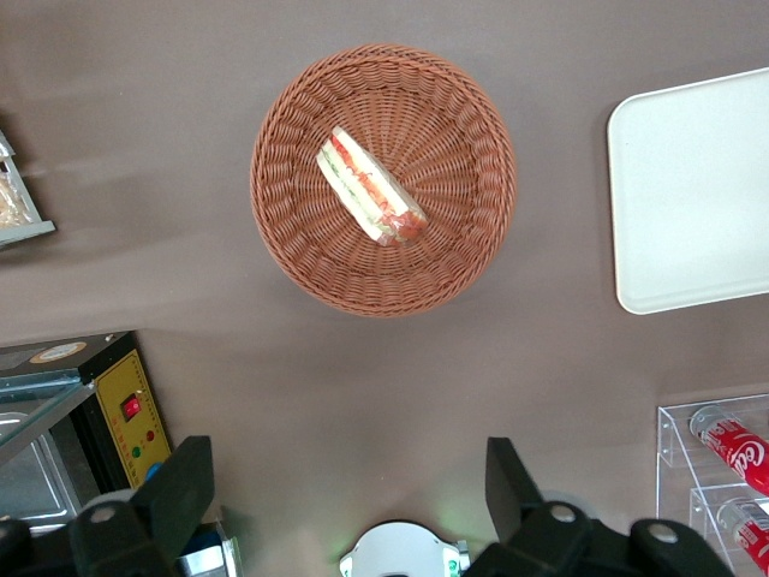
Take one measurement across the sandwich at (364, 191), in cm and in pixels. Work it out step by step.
Actual size ≈ 5.5 cm
Endpoints: (346, 208), (386, 172)
Size in the image = sqrt((386 - 346)^2 + (208 - 172)^2) = 54 px
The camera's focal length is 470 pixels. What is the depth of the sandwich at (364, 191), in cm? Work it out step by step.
Distance = focal length * actual size / size in the image = 470 * 5.5 / 54 = 47.9 cm
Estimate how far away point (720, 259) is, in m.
0.579
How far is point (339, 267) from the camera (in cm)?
58.2
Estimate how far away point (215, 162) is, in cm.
56.4
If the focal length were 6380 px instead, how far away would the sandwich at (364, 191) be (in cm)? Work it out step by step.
Distance = focal length * actual size / size in the image = 6380 * 5.5 / 54 = 649.8 cm
